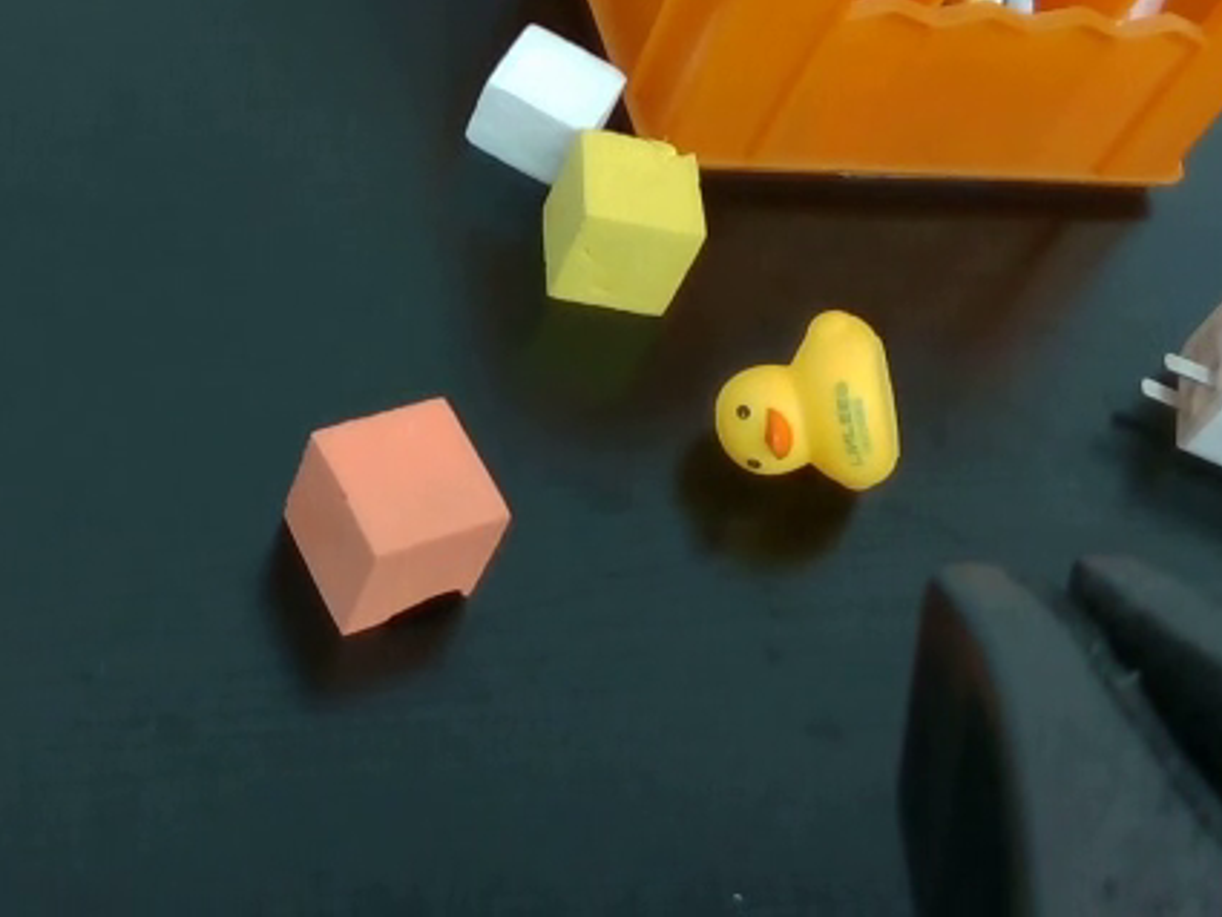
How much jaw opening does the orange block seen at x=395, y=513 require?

5.3cm

